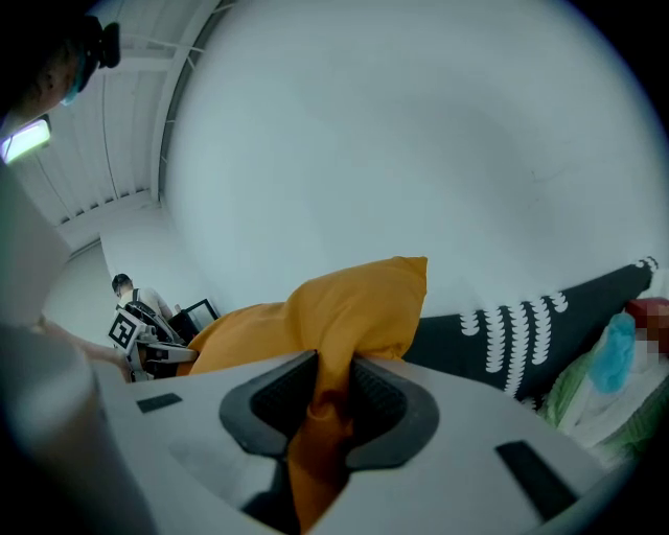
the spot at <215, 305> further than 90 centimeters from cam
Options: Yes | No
Yes
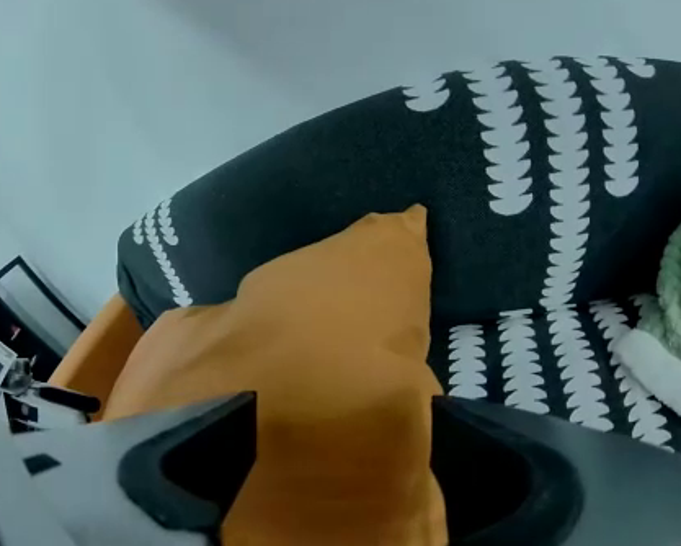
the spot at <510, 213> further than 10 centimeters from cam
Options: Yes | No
Yes
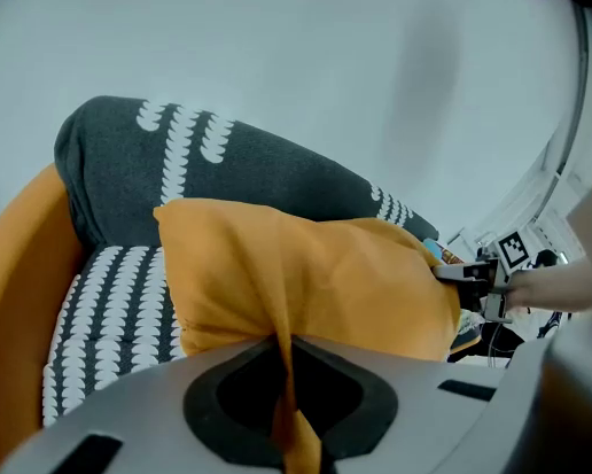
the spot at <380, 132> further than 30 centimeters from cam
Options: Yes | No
Yes
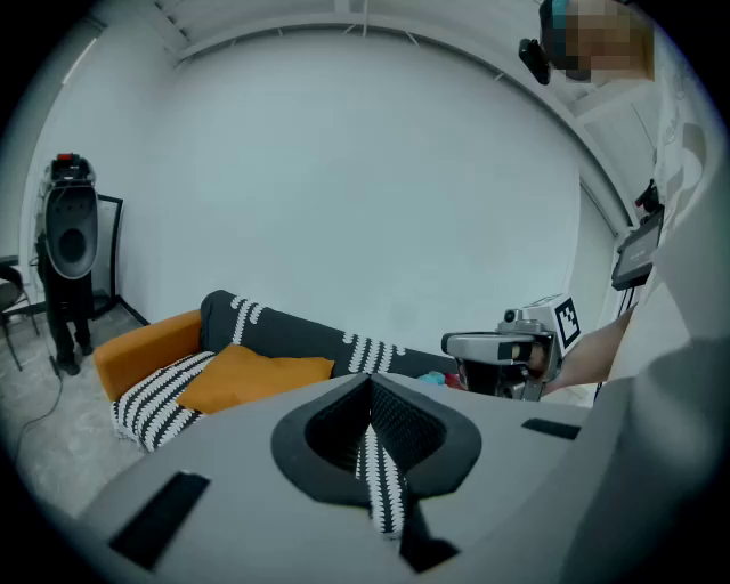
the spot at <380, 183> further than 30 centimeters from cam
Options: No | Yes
Yes
